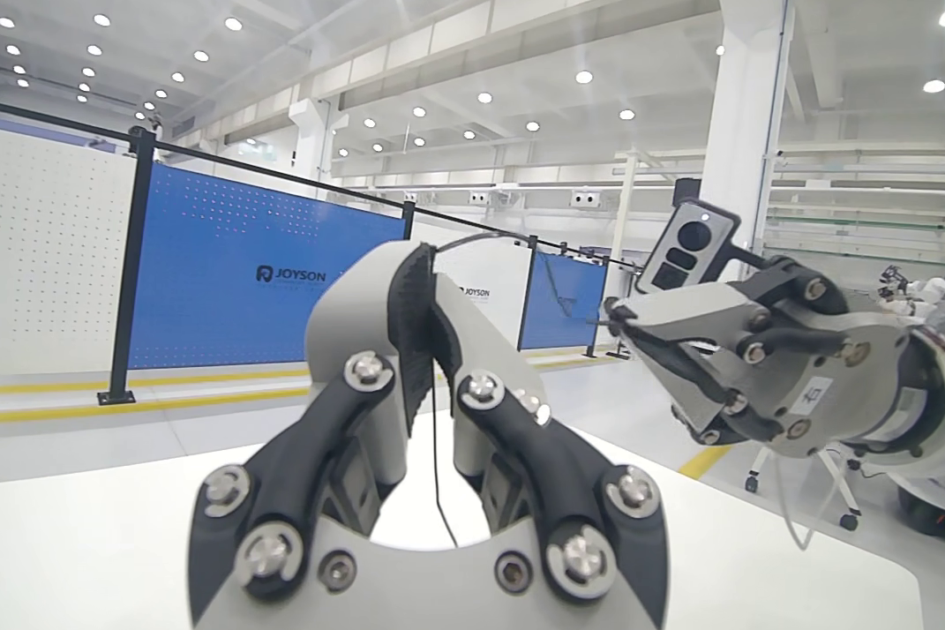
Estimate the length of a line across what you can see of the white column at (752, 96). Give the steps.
True size ~ 50.5 cm
Opposite edges: (715, 93), (782, 99)
Apparent size = sqrt((782 - 715)**2 + (99 - 93)**2) = 67 px
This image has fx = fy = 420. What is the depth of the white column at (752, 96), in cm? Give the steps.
Depth = focal length * true size / apparent size = 420 * 50.5 / 67 = 316.6 cm
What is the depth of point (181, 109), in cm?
751.8
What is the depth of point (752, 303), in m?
0.202
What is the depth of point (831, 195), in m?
5.071
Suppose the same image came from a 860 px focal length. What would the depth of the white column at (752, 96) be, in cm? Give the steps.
Depth = focal length * true size / apparent size = 860 * 50.5 / 67 = 648.2 cm
